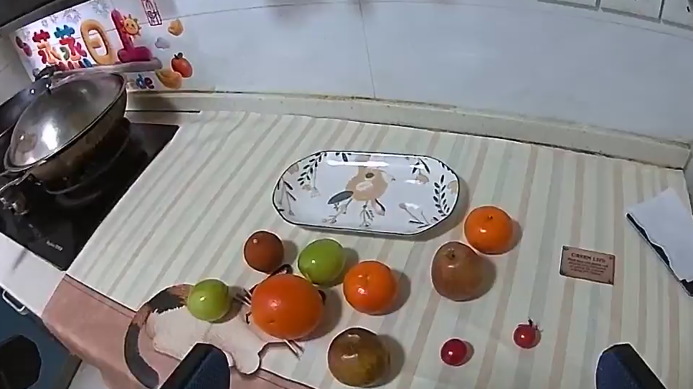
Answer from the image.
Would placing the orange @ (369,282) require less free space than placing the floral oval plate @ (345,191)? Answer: yes
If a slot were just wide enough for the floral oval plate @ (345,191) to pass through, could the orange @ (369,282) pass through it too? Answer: yes
